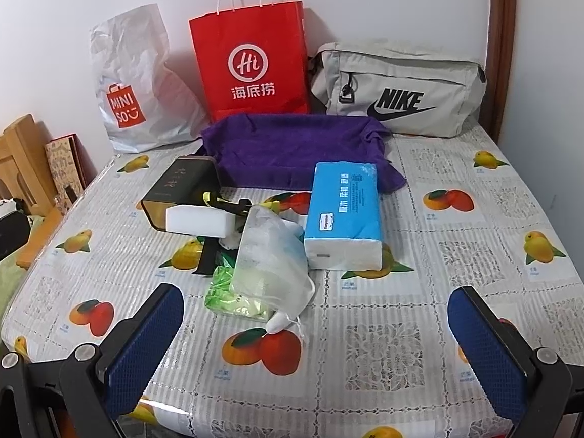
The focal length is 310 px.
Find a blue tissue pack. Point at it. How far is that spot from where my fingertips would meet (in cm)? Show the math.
Where the fingertips would meet: at (318, 283), depth ≈ 12.9 cm
Blue tissue pack: at (344, 215), depth ≈ 36.3 cm
Ahead = object depth - fingertip depth = 36.3 - 12.9 = 23.4 cm
Right of the fingertips ≈ 3.2 cm
Down from the fingertips ≈ -1.5 cm
Straight-line distance = sqrt(ahead^2 + right^2 + down^2) = sqrt(23.4^2 + 3.2^2 + (-1.5)^2) = 23.7 cm
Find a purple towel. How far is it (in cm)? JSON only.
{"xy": [295, 147], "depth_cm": 60.6}
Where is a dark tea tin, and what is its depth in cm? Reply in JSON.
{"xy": [176, 187], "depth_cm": 42.5}
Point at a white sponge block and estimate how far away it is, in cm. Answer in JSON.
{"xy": [201, 220], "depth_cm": 36.0}
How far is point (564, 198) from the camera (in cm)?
50.5
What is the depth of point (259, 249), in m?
0.325
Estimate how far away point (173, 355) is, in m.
0.285
